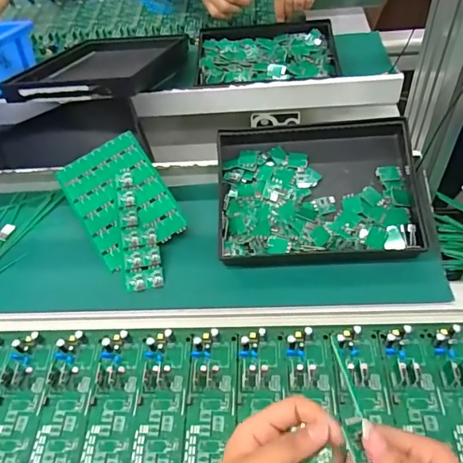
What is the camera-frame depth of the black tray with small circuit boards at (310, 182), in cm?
53.2
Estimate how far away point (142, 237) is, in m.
0.55
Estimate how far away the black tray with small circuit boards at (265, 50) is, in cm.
74.9
